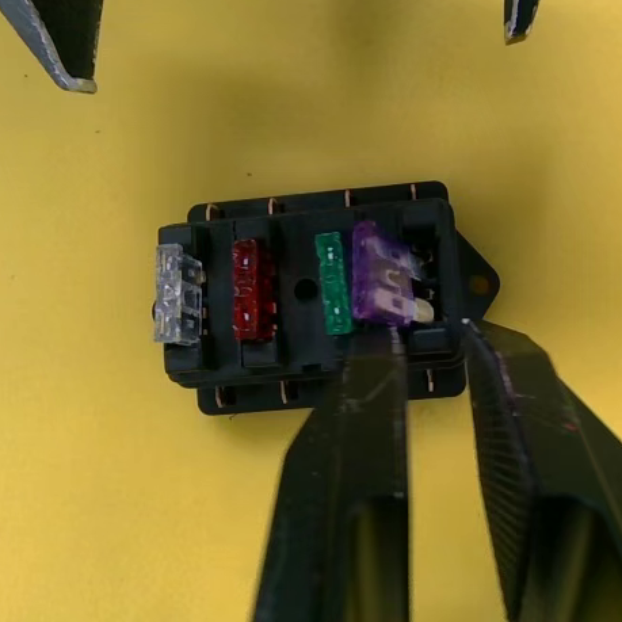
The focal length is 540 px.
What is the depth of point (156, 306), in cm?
10.7
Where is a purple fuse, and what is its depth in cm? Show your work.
Location: (384, 263)
Opposite edges: (392, 240), (392, 324)
Apparent span = 324 - 240 = 84 px
Physical span ≈ 1.8 cm
Depth = focal length × physical span / apparent span = 540 × 1.8 / 84 = 11.6 cm
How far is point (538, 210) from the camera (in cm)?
12.7
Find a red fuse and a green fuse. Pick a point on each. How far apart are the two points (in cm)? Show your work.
Red fuse: pixel (255, 309), depth ≈ 11.0 cm
Green fuse: pixel (329, 250), depth ≈ 11.0 cm
Difference across the image ≈ 2.0 cm
Depth difference = 11.0 - 11.0 = 0.0 cm
Total distance = √(difference across the image² + depth difference²) = √(2.0² + 0.0²) = 2.0 cm
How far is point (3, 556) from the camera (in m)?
0.124
